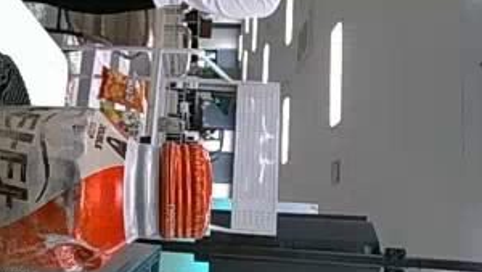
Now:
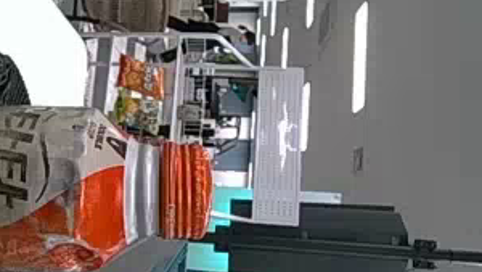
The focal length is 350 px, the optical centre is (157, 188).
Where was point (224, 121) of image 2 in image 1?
[207, 134]
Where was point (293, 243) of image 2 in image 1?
[271, 253]
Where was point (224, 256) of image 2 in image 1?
[204, 266]
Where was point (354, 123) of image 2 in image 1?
[331, 136]
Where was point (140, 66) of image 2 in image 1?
[122, 79]
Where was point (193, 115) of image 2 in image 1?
[174, 127]
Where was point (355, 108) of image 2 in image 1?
[333, 122]
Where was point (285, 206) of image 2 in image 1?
[263, 216]
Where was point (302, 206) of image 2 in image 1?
[279, 216]
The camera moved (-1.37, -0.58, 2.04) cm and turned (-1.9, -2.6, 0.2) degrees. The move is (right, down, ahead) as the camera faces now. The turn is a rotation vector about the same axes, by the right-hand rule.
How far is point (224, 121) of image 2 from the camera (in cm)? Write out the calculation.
Match in image 1: (207, 134)
Lens distortion: small
Without the rotation = (207, 134) rotated by (1.9, 2.6, -0.2) degrees = (223, 121)
Shift in x = 223 - 224 = -1 px, too small to triangulate
Depth ≈ 822.7 cm
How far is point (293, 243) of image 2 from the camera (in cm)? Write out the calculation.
Match in image 1: (271, 253)
Lens distortion: small
Without the rotation = (271, 253) rotated by (1.9, 2.6, -0.2) degrees = (288, 242)
Shift in x = 288 - 293 = -5 px, too small to triangulate
Depth ≈ 141.6 cm
